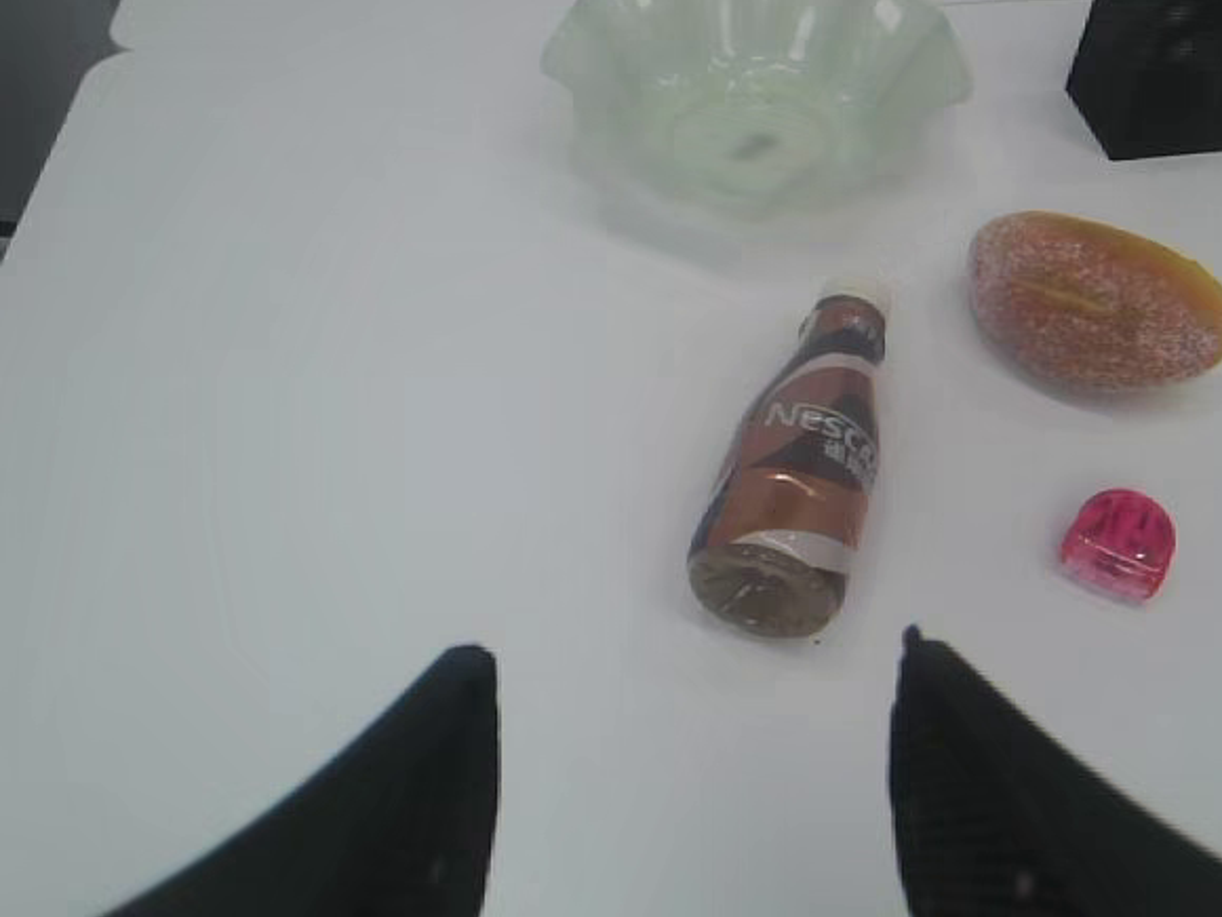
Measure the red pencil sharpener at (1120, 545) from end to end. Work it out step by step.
Real size ≈ 4.2 cm
Edge pixels: (1099, 589), (1145, 496)
Size in pixels = √((1145 − 1099)² + (589 − 496)²) = 104 px
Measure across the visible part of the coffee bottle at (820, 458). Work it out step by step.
Real size ≈ 5.3 cm
Edge pixels: (736, 436), (874, 473)
Size in pixels = √((874 − 736)² + (473 − 436)²) = 143 px
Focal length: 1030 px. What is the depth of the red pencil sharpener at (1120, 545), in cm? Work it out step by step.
Distance = focal length × real size / size in pixels = 1030 × 4.2 / 104 = 41.6 cm
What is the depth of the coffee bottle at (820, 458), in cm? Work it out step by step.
Distance = focal length × real size / size in pixels = 1030 × 5.3 / 143 = 38.2 cm
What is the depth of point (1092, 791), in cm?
8.7
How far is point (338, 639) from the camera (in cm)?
39.0
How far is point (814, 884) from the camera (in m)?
0.34
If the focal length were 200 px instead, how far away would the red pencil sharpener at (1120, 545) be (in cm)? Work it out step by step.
Distance = focal length × real size / size in pixels = 200 × 4.2 / 104 = 8.1 cm
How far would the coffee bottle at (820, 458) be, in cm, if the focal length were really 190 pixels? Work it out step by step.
Distance = focal length × real size / size in pixels = 190 × 5.3 / 143 = 7.0 cm
